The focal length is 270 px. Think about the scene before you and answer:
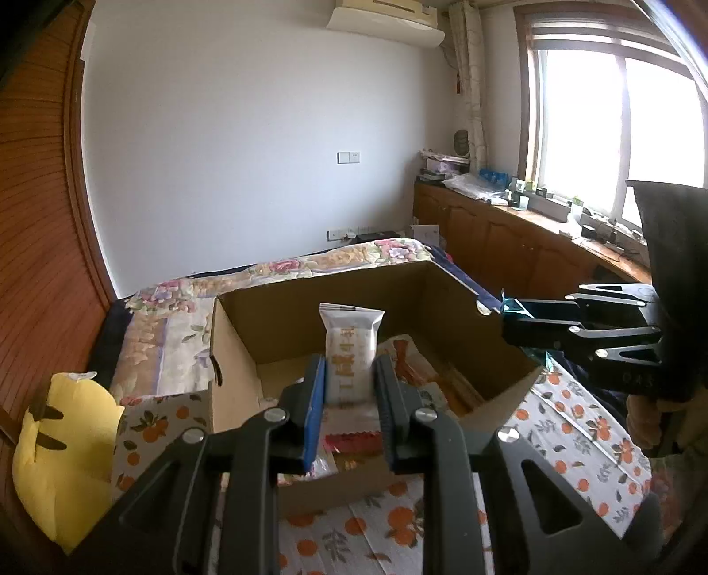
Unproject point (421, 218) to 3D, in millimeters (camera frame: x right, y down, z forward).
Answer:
(580, -617, 2134)

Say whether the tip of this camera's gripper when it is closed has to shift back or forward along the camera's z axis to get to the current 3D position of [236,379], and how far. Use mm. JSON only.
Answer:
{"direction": "forward", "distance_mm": 119}

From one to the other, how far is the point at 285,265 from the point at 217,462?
1195 mm

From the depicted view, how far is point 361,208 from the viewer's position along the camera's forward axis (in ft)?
6.722

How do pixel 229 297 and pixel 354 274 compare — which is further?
pixel 354 274

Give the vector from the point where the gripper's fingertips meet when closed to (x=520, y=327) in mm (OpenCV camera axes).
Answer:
(103, -14, 12)

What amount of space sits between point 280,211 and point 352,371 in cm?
188.1

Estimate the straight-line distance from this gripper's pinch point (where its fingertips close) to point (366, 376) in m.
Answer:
0.019

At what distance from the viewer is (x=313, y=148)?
5.477 feet

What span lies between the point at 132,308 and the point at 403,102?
2.164m

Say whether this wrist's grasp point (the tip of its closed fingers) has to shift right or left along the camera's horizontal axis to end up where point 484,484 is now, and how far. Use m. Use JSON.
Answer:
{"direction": "right", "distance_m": 0.040}

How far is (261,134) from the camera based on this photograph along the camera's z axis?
1.489m

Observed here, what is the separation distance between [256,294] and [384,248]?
105.9cm

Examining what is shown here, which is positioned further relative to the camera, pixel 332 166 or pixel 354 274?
pixel 332 166

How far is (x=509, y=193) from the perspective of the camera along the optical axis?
148.9 cm

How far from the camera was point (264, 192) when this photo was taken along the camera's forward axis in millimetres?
1701

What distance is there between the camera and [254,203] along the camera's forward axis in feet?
5.621

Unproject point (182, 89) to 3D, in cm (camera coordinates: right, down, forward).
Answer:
(-106.1, -128.5, 109.1)

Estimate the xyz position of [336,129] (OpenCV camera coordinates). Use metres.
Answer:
(-0.105, -1.146, 1.656)

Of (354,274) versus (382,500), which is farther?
(354,274)

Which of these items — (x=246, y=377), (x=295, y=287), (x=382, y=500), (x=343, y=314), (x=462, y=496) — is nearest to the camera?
(x=462, y=496)

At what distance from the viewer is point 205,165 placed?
4.714ft

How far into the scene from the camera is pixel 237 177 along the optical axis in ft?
5.167

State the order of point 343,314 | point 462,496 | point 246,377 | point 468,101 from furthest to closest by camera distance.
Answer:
point 468,101 → point 246,377 → point 343,314 → point 462,496

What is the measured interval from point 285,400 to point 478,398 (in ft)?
0.870

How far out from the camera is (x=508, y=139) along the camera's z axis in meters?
1.483

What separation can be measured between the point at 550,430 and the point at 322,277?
0.372 metres
